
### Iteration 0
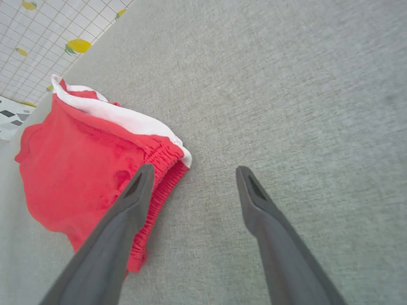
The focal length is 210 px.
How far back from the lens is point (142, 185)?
3.4 inches or so.
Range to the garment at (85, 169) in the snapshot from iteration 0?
About 7.9 inches from the camera.

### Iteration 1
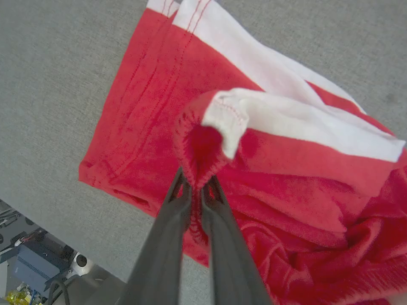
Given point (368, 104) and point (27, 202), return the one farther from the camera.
That would be point (27, 202).

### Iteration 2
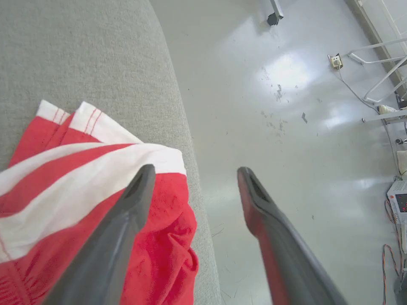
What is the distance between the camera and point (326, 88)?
52.6 inches or so.
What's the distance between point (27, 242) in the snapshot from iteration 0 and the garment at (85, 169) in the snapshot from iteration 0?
Roughly 7.7 inches.
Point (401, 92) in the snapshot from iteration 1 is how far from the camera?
Point (401, 92) in the snapshot from iteration 1 sits about 5.9 inches away.
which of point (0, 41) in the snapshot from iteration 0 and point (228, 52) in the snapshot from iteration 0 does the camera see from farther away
I think point (0, 41) in the snapshot from iteration 0.
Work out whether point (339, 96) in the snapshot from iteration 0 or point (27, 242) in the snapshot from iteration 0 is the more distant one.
I think point (27, 242) in the snapshot from iteration 0.
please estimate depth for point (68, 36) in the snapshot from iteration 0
Approximately 31.1 inches.
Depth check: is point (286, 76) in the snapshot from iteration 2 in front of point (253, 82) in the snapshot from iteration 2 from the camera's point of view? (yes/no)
no
